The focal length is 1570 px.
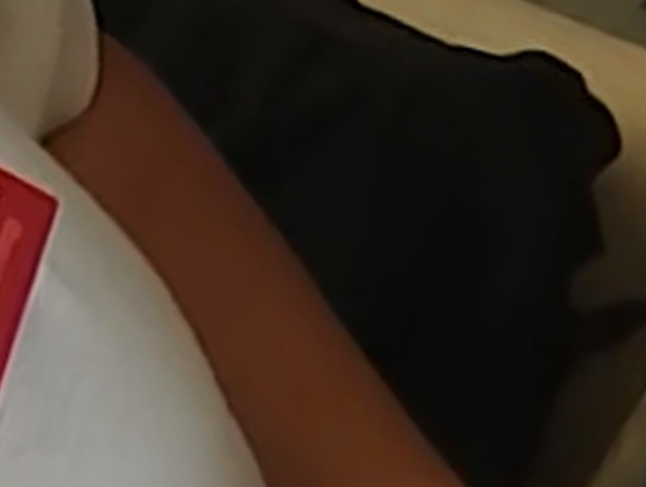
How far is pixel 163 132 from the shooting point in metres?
0.390

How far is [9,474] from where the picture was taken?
222mm

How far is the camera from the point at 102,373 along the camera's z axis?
0.242m

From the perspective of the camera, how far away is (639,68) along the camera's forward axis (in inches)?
36.12

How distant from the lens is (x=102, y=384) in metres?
0.241

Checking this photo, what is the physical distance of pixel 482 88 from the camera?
0.678 m

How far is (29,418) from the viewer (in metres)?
0.228
